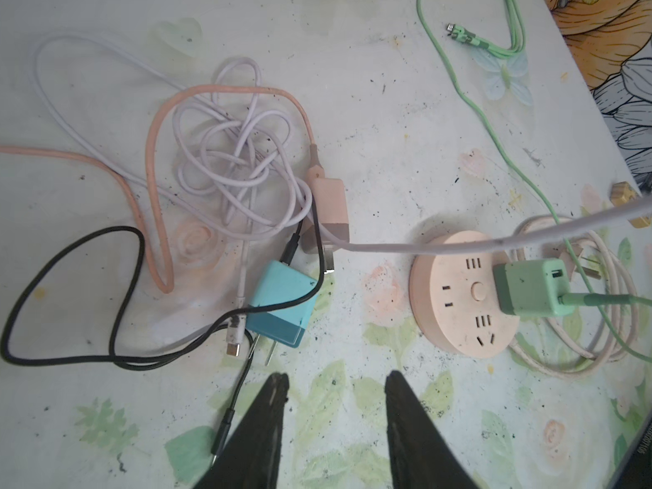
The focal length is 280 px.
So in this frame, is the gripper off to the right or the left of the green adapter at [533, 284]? Left.
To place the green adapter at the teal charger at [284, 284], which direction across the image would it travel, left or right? Left.
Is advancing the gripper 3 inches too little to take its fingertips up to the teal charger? Yes.
